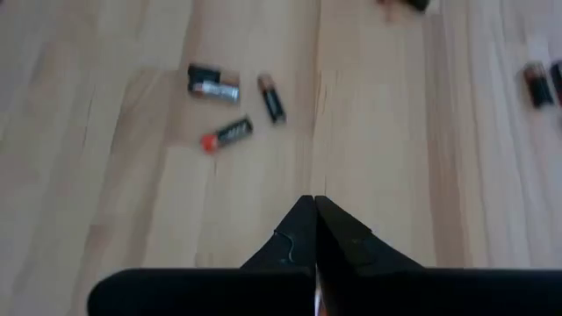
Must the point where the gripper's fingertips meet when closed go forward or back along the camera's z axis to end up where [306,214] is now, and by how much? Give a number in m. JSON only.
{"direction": "back", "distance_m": 0.022}

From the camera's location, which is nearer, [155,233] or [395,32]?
[155,233]

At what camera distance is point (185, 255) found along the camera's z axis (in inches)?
9.27

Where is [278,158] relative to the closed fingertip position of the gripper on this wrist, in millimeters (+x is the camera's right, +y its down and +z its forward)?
(-14, -20, 153)

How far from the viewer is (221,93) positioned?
0.871ft

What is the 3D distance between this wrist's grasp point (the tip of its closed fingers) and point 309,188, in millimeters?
147

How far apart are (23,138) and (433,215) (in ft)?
1.234

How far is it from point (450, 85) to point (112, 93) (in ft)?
1.105

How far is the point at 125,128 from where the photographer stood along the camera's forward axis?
0.263 meters

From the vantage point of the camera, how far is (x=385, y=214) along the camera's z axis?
0.252 meters

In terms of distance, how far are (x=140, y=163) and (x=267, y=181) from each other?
0.375 ft

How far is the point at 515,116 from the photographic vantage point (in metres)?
0.286

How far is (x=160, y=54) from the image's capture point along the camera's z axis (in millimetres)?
287

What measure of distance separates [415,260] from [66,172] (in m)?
0.314

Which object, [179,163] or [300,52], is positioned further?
[300,52]

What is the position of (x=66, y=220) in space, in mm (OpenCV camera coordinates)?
(-183, 52, 239)

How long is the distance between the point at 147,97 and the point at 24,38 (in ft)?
0.473

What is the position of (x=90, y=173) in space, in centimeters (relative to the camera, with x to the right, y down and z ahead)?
(-17.1, 1.2, 25.1)

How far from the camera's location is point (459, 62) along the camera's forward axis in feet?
0.985

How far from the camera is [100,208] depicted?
9.56 inches

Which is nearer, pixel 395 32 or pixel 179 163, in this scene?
pixel 179 163

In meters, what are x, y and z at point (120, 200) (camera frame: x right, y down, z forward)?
(-0.140, 0.035, 0.245)

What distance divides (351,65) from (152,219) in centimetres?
23.9

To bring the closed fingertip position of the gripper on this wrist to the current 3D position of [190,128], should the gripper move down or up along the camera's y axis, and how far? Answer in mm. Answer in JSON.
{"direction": "up", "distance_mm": 47}

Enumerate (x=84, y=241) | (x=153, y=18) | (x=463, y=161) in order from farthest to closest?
(x=153, y=18)
(x=463, y=161)
(x=84, y=241)

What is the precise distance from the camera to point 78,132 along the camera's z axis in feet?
0.854

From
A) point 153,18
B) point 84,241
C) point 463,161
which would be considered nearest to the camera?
point 84,241
